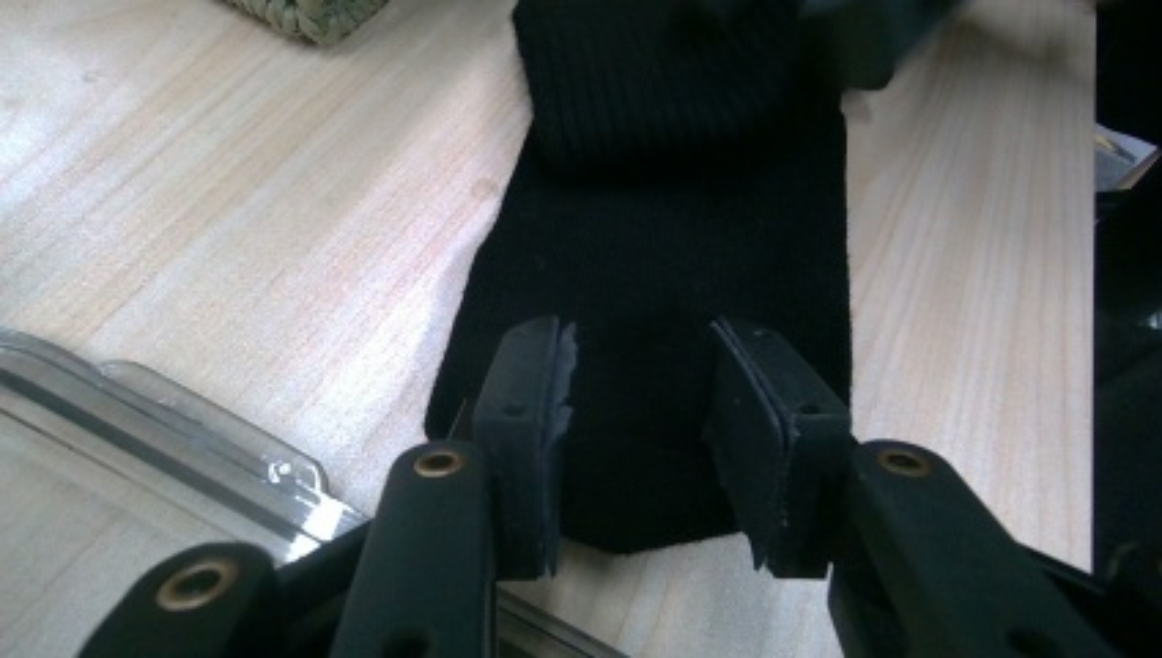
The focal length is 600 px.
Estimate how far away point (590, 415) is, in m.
0.095
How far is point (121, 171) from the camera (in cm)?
11.6
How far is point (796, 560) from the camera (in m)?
0.073
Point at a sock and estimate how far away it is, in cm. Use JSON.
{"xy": [672, 226], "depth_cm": 11.8}
